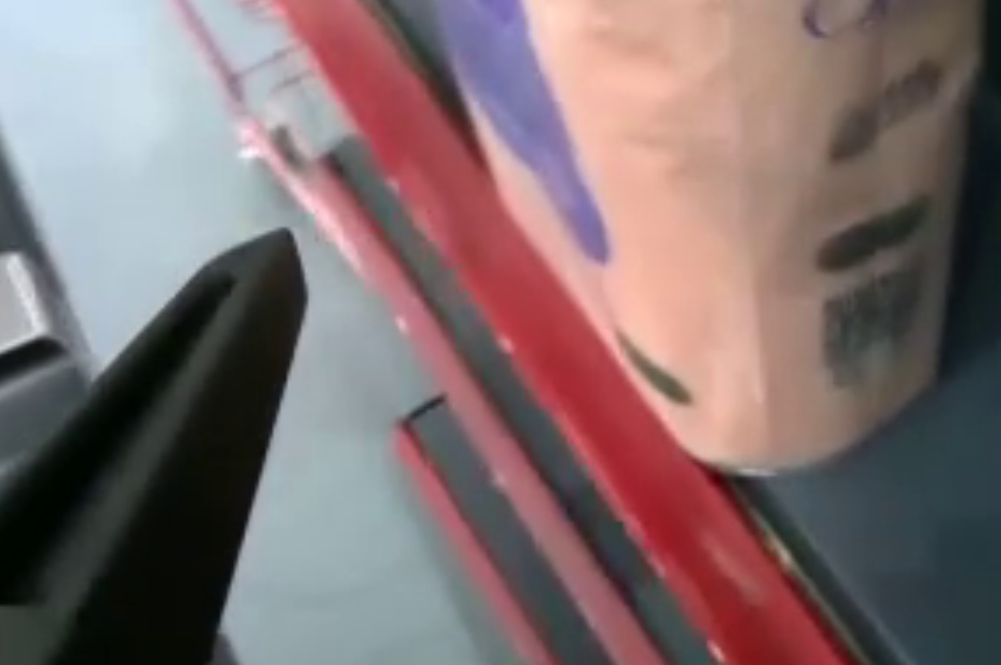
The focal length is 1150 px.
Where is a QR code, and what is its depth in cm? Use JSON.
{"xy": [873, 313], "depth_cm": 23.6}
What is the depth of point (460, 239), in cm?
35.3
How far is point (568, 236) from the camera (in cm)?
28.0
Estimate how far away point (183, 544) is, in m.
0.092
